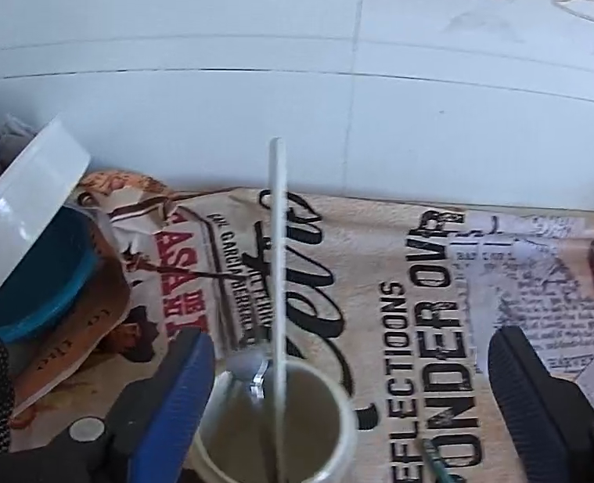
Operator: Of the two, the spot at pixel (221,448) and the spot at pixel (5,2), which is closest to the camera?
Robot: the spot at pixel (221,448)
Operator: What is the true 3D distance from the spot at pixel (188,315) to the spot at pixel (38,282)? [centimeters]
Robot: 13.0 centimetres
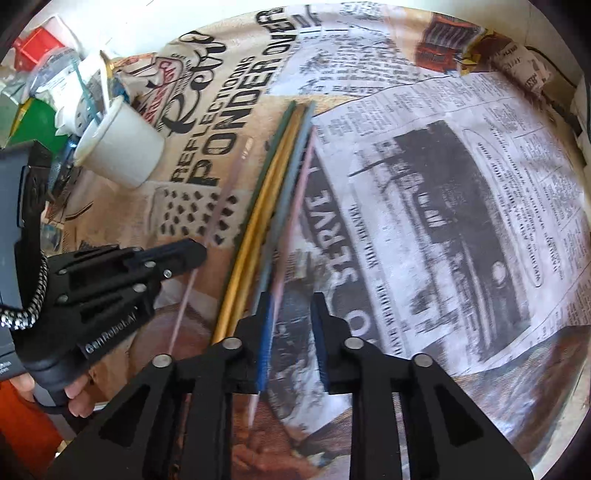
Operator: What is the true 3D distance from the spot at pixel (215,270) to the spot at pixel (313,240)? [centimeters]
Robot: 7.5 centimetres
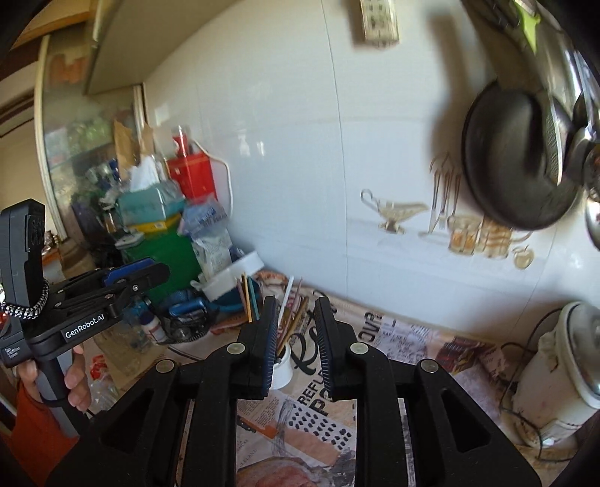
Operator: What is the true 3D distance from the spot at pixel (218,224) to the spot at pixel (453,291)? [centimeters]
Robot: 58.3 centimetres
